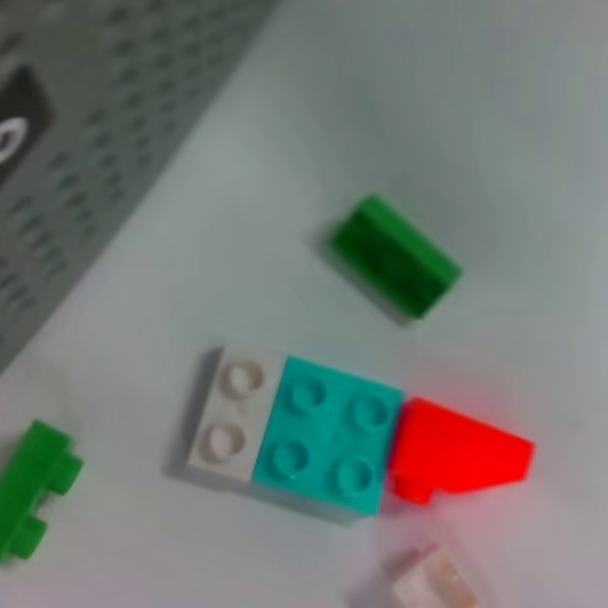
Q1. Check whether the width of the teal block @ (x=328, y=441) is under 70 mm.
a: Yes
b: No
A1. a

